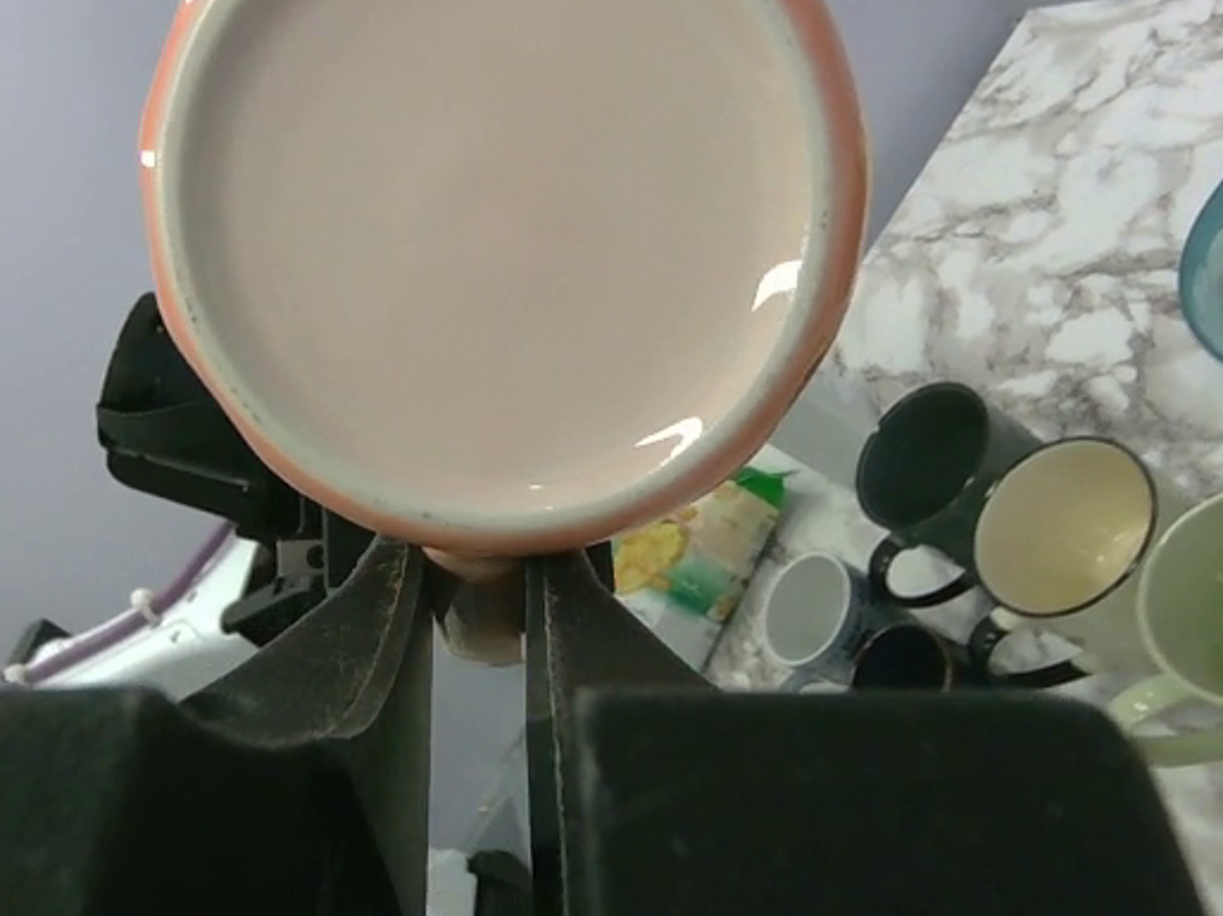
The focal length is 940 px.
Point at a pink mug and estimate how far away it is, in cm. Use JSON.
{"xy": [505, 158], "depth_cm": 9.7}
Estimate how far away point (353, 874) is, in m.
0.067
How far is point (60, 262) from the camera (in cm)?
69.7
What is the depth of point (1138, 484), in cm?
40.6
